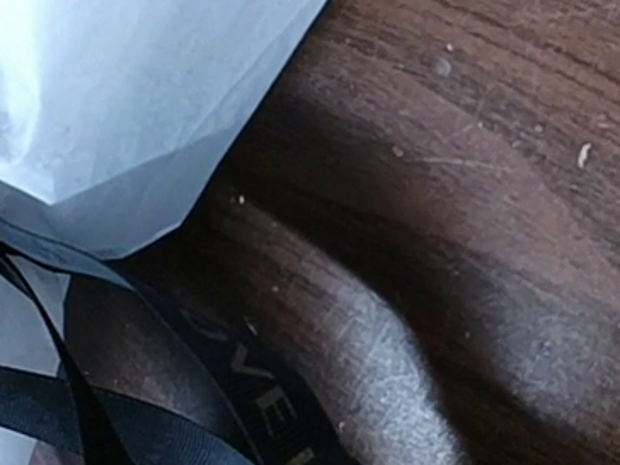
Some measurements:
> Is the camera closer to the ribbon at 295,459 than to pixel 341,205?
Yes.
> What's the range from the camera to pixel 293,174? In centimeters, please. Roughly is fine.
Around 13 cm.
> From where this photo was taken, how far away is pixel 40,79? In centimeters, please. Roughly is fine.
Around 8 cm.
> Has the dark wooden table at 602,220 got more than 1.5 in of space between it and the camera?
Yes.
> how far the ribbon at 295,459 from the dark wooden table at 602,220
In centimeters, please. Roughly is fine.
Around 6 cm.
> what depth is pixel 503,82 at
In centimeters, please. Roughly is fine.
Around 10 cm.
